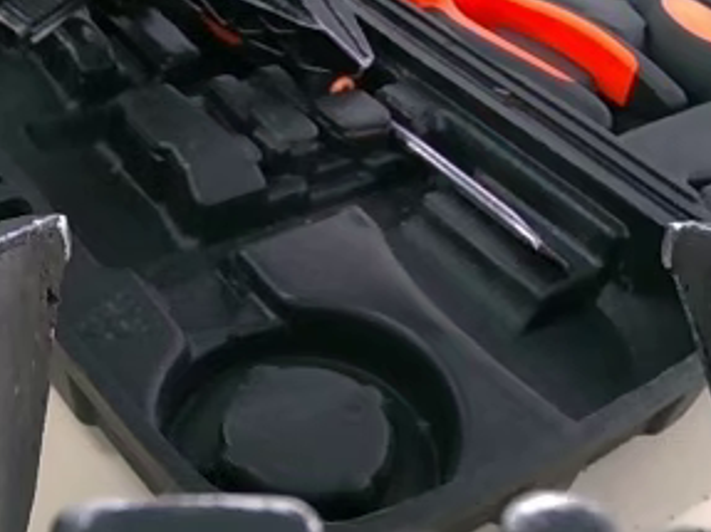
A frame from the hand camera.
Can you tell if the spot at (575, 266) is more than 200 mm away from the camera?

Yes

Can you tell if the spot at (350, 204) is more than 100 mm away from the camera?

Yes

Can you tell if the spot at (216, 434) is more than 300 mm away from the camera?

No

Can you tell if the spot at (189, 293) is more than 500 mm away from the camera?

No

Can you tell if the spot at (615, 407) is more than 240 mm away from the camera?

No

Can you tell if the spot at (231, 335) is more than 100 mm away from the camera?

Yes

